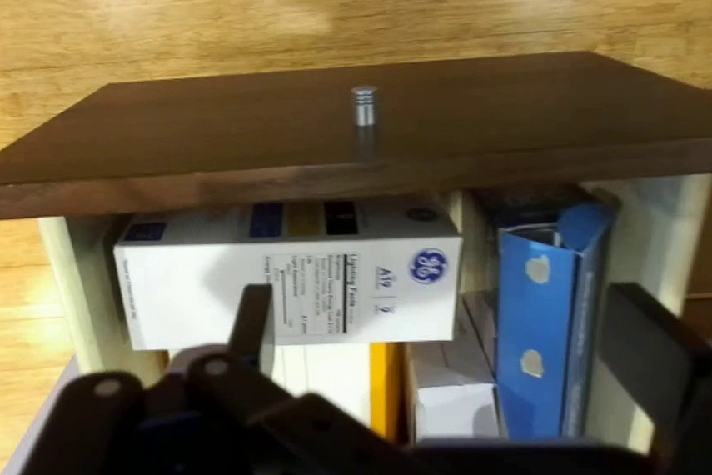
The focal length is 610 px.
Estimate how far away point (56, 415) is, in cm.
10.2
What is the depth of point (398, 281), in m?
0.314
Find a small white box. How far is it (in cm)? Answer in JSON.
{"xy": [356, 258], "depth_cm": 30.7}
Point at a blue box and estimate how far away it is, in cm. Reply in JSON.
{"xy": [552, 221], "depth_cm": 32.8}
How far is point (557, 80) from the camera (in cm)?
36.5
